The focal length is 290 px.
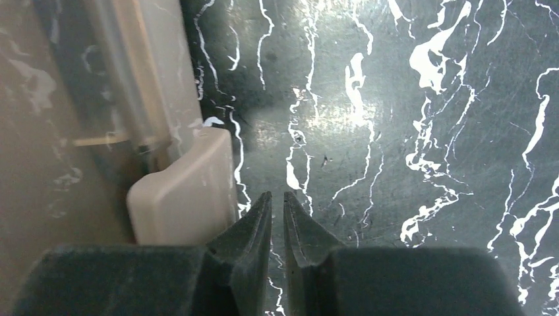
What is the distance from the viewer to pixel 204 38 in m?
0.185

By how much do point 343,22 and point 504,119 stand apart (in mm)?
150

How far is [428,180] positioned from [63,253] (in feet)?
0.849

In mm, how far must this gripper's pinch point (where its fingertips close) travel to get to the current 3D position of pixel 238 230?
54

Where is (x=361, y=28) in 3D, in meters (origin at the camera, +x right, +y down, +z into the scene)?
(0.054, -0.087, 0.186)

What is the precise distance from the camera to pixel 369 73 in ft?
0.655

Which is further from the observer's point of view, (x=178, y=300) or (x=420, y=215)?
(x=420, y=215)

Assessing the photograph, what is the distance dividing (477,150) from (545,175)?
0.241ft

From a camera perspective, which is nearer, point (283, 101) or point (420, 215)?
point (283, 101)

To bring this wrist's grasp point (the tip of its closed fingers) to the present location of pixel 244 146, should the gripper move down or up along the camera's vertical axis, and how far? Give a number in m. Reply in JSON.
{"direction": "up", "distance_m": 0.030}

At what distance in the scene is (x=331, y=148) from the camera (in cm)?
22.5

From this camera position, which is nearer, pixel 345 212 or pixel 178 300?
pixel 178 300

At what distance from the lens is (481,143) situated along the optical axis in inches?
8.99

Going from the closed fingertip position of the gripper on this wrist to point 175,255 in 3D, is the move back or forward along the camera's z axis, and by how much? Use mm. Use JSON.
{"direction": "back", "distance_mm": 110}

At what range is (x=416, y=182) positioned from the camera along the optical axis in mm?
243

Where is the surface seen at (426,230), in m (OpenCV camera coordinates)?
(0.138, 0.066, 0.268)

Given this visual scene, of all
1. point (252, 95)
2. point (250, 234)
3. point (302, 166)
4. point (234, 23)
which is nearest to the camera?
point (250, 234)

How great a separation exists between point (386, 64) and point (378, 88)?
0.056 ft

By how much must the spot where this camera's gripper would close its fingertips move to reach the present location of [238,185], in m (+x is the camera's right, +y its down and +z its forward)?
(-0.033, 0.001, 0.088)

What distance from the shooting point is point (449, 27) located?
18.8 centimetres

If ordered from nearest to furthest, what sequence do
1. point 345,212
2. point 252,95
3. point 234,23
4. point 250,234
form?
1. point 250,234
2. point 234,23
3. point 252,95
4. point 345,212

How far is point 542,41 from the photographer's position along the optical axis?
19.5cm

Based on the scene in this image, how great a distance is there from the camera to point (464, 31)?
0.622ft

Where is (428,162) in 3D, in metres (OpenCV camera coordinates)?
(0.123, 0.001, 0.235)

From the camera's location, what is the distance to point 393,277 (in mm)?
33

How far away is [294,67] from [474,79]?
0.132 m

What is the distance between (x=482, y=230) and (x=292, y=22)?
25.8cm
